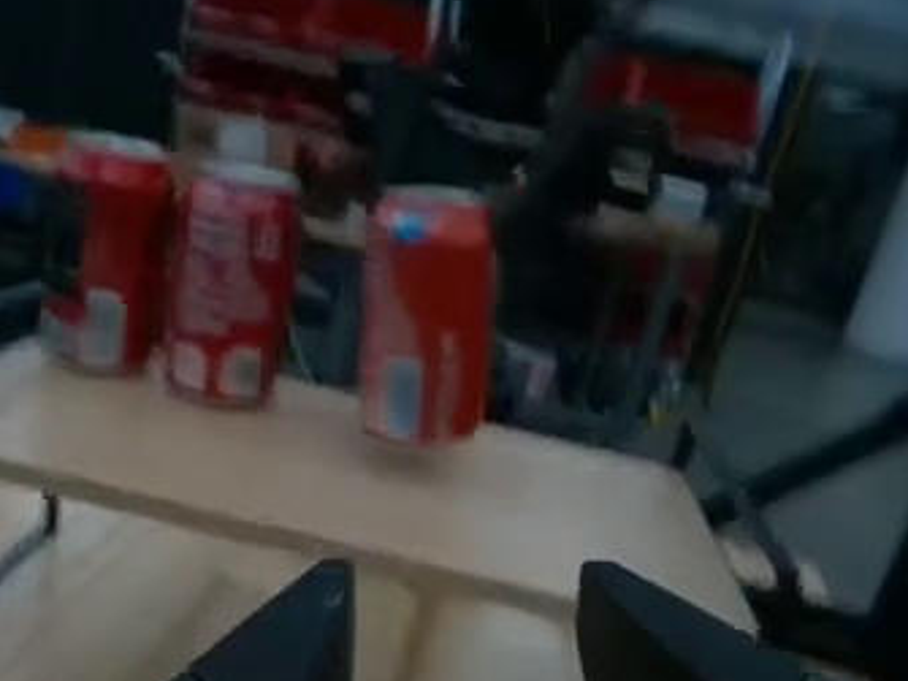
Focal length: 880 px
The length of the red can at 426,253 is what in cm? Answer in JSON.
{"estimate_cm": 12.2}
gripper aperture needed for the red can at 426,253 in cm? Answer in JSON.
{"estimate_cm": 6.2}
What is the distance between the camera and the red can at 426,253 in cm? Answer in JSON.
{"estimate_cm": 40.3}
